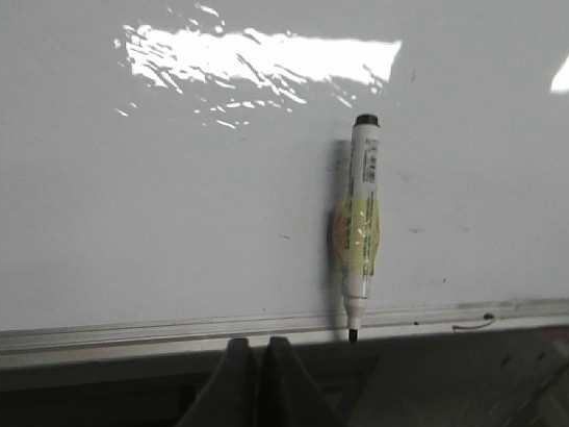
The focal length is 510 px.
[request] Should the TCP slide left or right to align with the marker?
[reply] right
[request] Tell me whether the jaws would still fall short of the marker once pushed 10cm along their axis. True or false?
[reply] true
